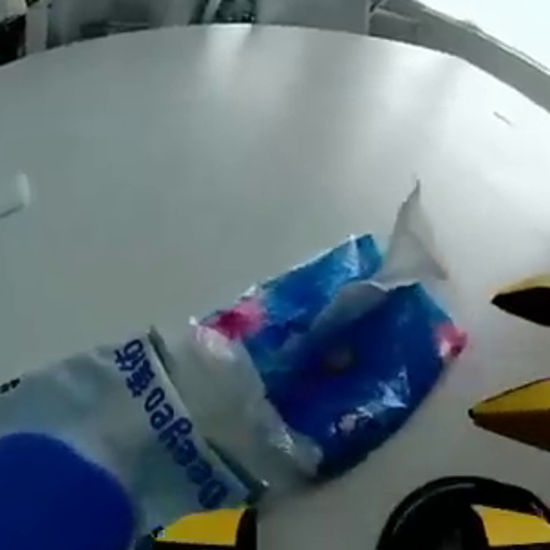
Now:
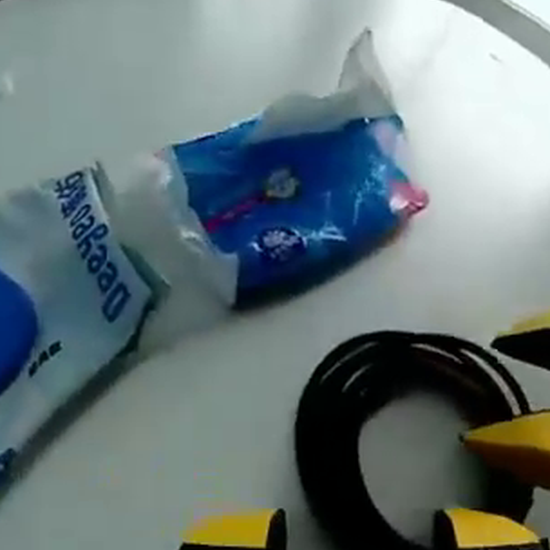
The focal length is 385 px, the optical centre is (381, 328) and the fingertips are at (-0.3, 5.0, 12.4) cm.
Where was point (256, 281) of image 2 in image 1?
[333, 458]
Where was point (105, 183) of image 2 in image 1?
[166, 352]
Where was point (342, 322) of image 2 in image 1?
[408, 475]
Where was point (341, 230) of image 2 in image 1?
[399, 397]
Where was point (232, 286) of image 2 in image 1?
[314, 468]
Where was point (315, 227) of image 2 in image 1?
[377, 397]
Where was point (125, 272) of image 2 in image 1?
[220, 472]
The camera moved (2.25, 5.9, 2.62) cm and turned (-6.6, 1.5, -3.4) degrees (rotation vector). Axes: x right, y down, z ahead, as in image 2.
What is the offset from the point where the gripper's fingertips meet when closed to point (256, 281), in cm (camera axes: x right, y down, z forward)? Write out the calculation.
Match in image 1: (333, 458)
Lens distortion: small
Corrected for the turn = (333, 458) rotated by (6.6, -1.5, 3.4) degrees = (318, 407)
Shift in y = 407 - 281 = 126 px
Pixels from centre = 407 - 328 = 79 px
Depth = (focal length · move down - pixels from centre · move ahead) / shift = (385 · 5.9 - 79 · 2.62) / 126 = (2271.5 - 206.98) / 126 = 2064.52 / 126 = 16.4 cm
Right of the camera ≈ -5.5 cm
Down from the camera ≈ -2.1 cm
From the fingertips = (right, down, depth) - fingertips = (-5.5, -2.1, 16.4) - (-0.3, 5.0, 12.4) = (-5.2, -7.1, 4.0) cm
Is that point where the fingertips would close? no
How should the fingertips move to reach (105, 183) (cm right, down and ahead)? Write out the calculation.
Match in image 1: (166, 352)
Lens distortion: too large to triangulate
Depth ≈ 14.7 cm
Right of the camera ≈ -13.9 cm
Down from the camera ≈ -7.4 cm
From the fingertips = (right, down, depth) - fingertips = (-13.9, -7.4, 14.7) - (-0.3, 5.0, 12.4) = (-13.6, -12.4, 2.3) cm
Is that point where the fingertips would close? no
